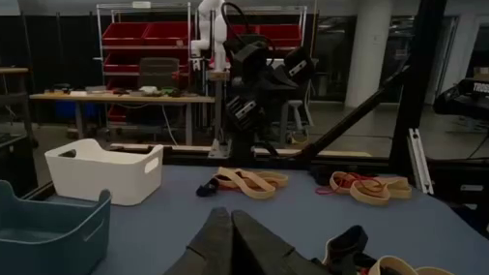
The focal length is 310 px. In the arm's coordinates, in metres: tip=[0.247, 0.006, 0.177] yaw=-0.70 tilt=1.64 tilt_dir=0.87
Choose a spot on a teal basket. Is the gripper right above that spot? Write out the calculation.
Teal basket: at (2, 242)
Spot straight below the gripper: below the picture
Gap right in the picture ≈ -0.202 m
Gap up in the picture ≈ 0.166 m
Picture right, in the arm's axes = (cos(yaw), sin(yaw)) = (cos(-0.70), sin(-0.70)) = (0.765, -0.644)
Picture up, in the arm's axes = (-sin(yaw), cos(yaw)) = (0.644, 0.765)
Move = gap right × picture right + gap up × picture up = -0.202 × (0.765, -0.644) + 0.166 × (0.644, 0.765) = (-0.048, 0.257) m
Goal = tip + move = (0.247, 0.006) + (-0.048, 0.257) = (0.199, 0.263) m
Length of the move = √((-0.048)² + 0.257²) = 0.261 m
Lined up (within 0.02 m)? 0.261 ≥ 0.02, so no
